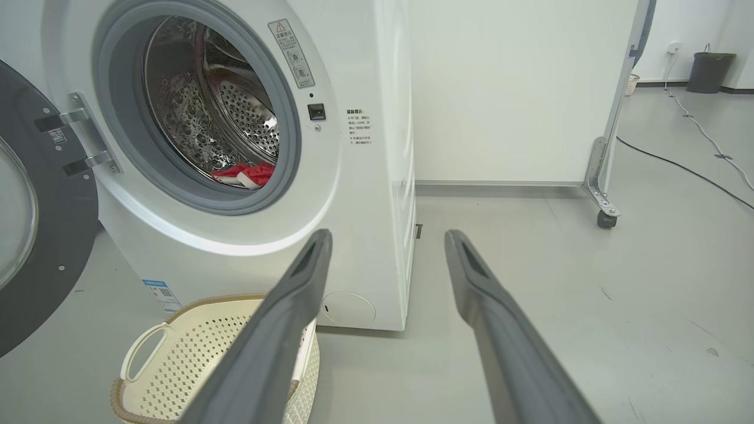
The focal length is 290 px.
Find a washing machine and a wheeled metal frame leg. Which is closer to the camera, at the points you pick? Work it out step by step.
Washing machine: at (166, 92), depth ≈ 56.9 cm
Wheeled metal frame leg: at (608, 215), depth ≈ 82.6 cm
Compare the depths: 56.9 < 82.6
Closer: washing machine
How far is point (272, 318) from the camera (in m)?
0.07
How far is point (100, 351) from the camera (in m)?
0.65
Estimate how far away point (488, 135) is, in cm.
90.4
